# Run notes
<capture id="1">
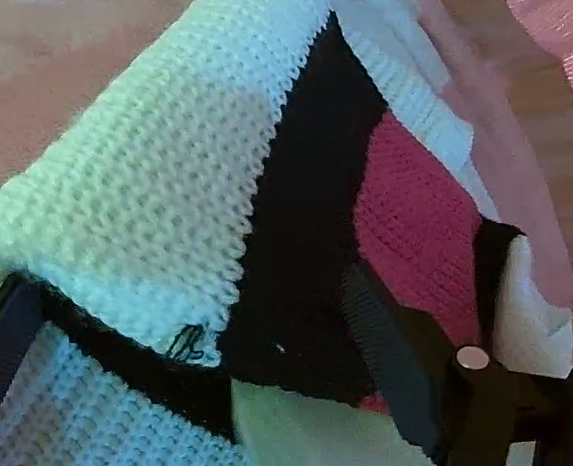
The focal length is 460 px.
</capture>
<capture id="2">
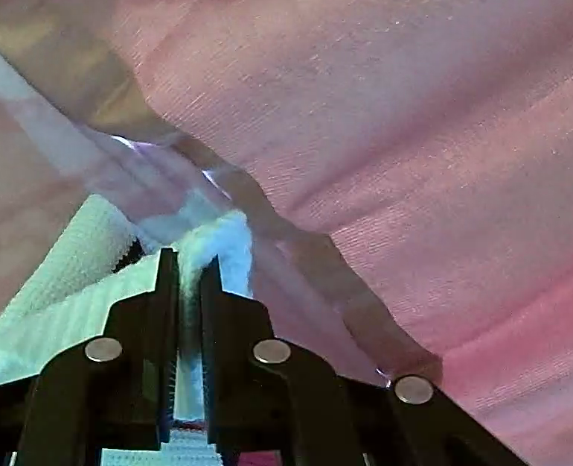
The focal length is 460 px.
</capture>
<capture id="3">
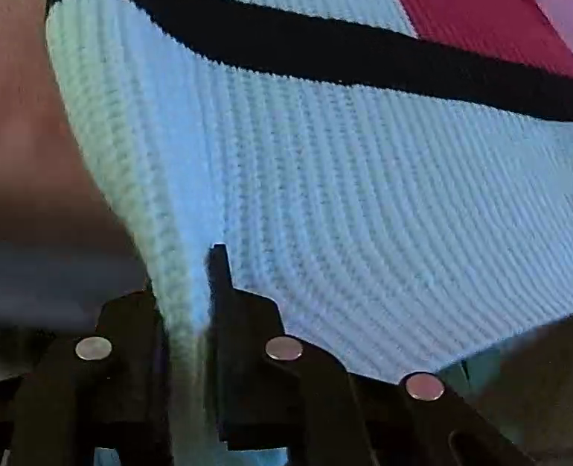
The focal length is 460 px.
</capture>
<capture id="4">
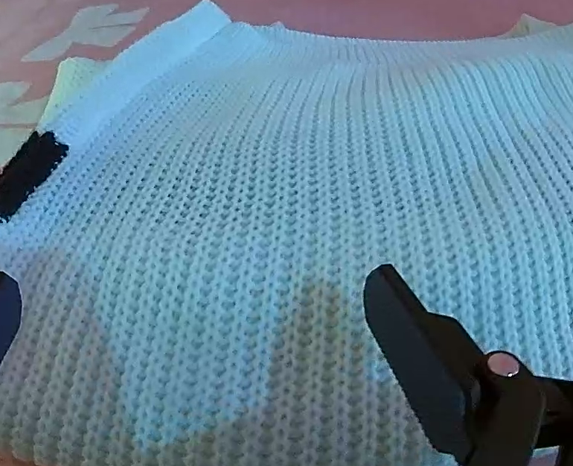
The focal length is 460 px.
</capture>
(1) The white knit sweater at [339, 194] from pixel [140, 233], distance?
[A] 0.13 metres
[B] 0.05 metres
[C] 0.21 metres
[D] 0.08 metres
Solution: [D] 0.08 metres
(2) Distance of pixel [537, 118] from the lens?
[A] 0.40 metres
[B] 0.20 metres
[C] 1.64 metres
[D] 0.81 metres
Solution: [B] 0.20 metres
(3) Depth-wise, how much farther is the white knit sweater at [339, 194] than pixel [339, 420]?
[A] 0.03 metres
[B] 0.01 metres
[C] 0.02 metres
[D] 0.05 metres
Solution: [D] 0.05 metres
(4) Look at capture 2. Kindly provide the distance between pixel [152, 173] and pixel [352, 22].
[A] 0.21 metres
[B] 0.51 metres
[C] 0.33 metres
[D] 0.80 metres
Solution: [A] 0.21 metres
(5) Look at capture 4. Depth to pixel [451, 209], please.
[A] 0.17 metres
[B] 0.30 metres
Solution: [A] 0.17 metres
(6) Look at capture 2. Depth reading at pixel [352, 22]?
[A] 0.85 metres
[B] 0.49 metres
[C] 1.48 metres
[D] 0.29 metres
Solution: [D] 0.29 metres
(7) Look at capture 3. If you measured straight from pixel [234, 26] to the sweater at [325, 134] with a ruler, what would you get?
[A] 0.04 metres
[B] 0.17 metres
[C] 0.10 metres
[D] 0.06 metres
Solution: [D] 0.06 metres
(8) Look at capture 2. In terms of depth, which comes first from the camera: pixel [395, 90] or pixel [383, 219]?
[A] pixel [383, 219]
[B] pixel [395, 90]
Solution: [B] pixel [395, 90]
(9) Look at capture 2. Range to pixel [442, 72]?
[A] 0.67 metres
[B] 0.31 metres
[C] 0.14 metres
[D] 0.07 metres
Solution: [B] 0.31 metres
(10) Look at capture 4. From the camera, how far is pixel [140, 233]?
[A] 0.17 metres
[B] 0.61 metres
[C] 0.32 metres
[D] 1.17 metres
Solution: [A] 0.17 metres
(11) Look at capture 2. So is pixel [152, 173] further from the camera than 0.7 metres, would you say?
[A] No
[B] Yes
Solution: [A] No
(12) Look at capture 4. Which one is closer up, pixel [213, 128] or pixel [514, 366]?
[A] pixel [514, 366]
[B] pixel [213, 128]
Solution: [A] pixel [514, 366]
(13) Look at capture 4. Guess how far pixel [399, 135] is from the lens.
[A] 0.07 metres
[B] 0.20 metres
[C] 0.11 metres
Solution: [B] 0.20 metres
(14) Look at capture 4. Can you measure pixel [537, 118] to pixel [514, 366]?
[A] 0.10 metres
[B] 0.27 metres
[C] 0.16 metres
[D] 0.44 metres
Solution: [C] 0.16 metres
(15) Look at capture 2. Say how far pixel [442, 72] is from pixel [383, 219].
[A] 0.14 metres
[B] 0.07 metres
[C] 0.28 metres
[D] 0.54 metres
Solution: [A] 0.14 metres
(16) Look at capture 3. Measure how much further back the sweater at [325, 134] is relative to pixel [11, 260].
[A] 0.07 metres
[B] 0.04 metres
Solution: [B] 0.04 metres
